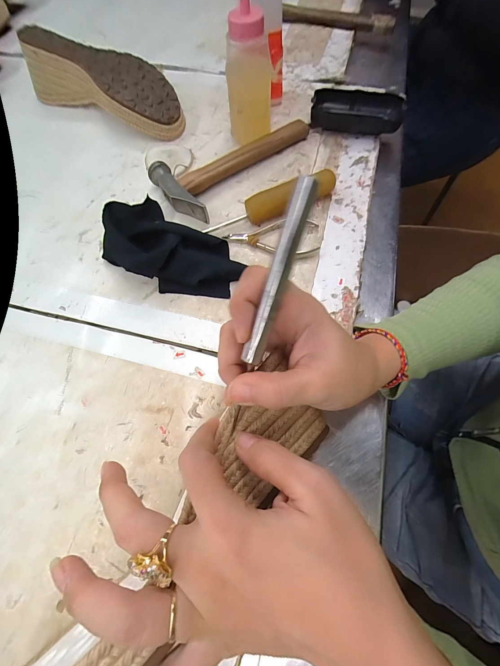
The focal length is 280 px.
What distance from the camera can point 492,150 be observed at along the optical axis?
0.732 metres

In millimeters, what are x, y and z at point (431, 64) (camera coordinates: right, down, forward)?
(380, -562, 596)

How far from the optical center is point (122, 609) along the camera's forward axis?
110mm

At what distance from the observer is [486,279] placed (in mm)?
242

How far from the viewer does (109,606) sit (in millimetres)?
110

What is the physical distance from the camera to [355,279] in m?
0.283

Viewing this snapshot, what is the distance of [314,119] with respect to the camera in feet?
1.201

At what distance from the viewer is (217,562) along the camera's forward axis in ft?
0.381

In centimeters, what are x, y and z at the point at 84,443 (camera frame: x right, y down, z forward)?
(-13.6, 9.2, 23.0)

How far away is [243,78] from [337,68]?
0.225m

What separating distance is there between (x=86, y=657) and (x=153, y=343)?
0.198 m

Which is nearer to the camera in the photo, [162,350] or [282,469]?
[282,469]

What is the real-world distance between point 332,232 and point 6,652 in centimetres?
42.0

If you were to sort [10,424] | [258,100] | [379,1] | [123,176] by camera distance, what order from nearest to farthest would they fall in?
1. [10,424]
2. [258,100]
3. [123,176]
4. [379,1]

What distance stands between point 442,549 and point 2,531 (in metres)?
0.417

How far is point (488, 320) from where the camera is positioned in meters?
0.225

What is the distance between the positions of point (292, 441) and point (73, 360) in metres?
0.211

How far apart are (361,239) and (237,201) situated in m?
0.149

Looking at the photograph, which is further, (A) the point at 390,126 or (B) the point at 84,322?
(A) the point at 390,126

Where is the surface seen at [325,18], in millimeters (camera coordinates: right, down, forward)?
(124, -515, 470)

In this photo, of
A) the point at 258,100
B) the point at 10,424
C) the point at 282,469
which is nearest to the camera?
the point at 282,469

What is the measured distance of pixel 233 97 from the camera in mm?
322

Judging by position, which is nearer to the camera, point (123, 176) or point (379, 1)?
point (123, 176)
